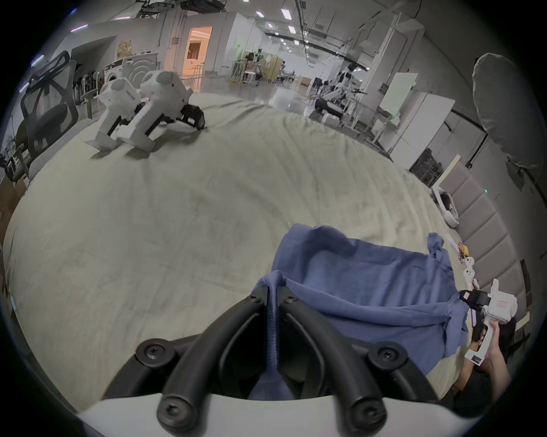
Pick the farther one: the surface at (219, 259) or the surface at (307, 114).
the surface at (307, 114)
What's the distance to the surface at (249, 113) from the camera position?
50.0 centimeters
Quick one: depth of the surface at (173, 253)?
15.9 centimeters
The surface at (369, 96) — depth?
348.0 centimeters
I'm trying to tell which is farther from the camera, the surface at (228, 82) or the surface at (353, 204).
the surface at (228, 82)
